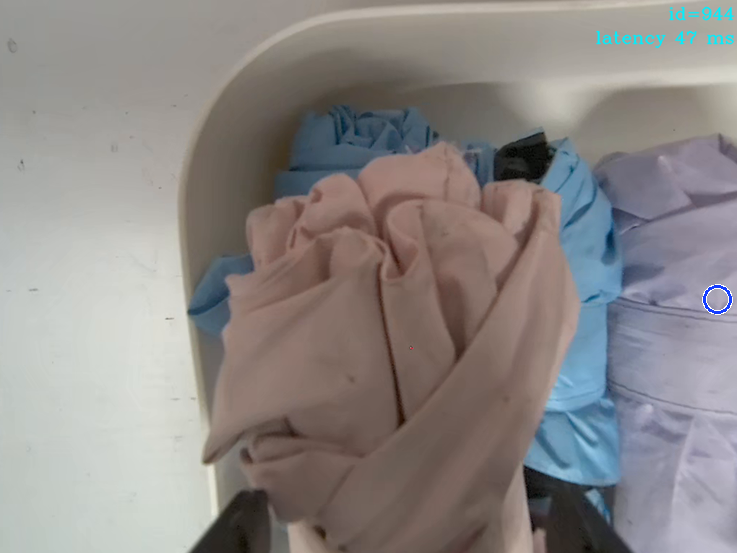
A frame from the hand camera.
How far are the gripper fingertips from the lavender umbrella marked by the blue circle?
around 0.102 m
